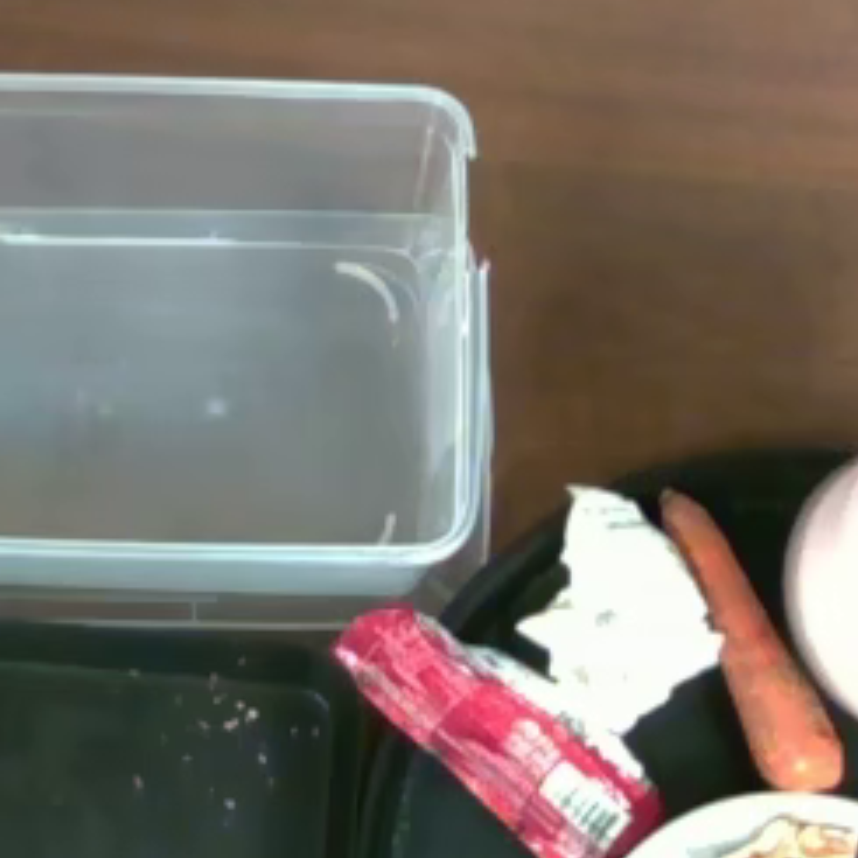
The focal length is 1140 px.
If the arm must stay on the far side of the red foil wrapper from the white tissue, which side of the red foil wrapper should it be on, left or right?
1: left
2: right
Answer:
1
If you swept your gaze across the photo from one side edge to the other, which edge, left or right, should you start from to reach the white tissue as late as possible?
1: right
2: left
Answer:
2
